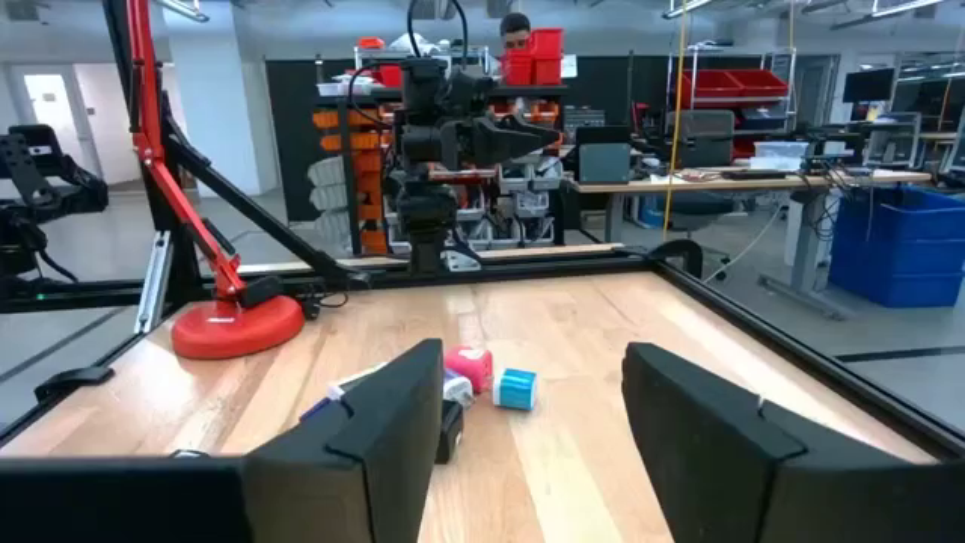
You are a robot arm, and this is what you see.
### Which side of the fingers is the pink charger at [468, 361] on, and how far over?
left: 2.6 cm

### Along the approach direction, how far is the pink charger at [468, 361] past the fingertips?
29.4 cm

